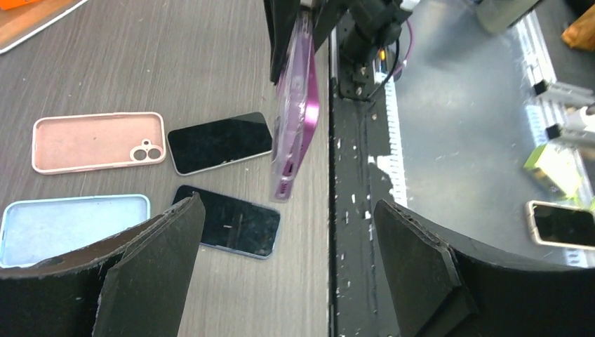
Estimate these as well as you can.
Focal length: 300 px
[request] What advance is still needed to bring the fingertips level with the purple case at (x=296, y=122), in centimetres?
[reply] 2.8 cm or so.
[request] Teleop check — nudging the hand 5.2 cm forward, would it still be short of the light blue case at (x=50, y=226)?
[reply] yes
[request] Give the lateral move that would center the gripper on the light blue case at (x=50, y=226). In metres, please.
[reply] It comes to 0.288 m left.
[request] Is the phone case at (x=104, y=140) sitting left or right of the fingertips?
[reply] For the phone case at (x=104, y=140), it's left.
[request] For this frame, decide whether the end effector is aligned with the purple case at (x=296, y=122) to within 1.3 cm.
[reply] no
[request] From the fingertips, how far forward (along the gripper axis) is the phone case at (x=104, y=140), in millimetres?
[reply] Still 207 mm.
